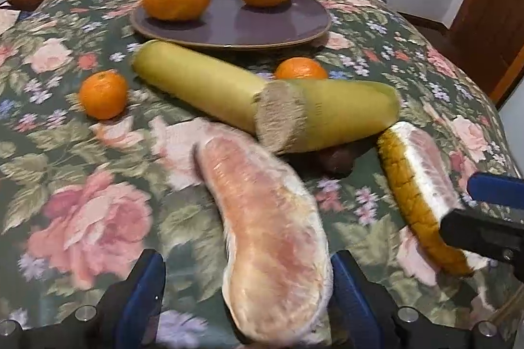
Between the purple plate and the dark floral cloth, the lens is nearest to the dark floral cloth.
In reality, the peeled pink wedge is thirty-nine millimetres wide.
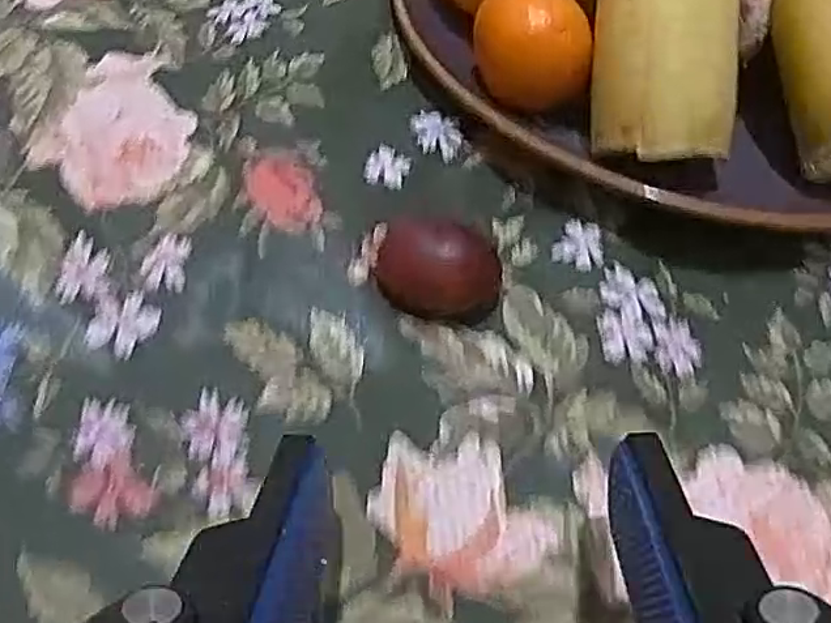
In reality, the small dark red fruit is twenty-nine millimetres wide.
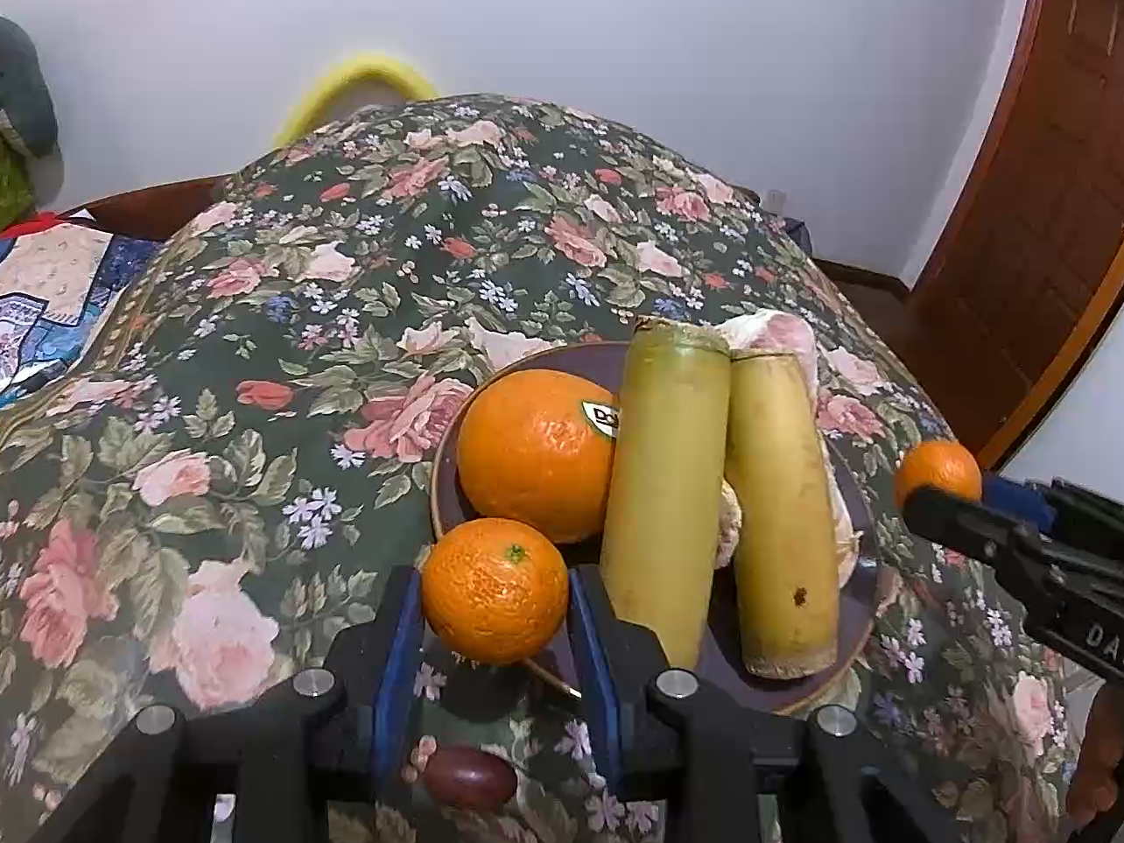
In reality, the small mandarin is thirty-two millimetres wide.
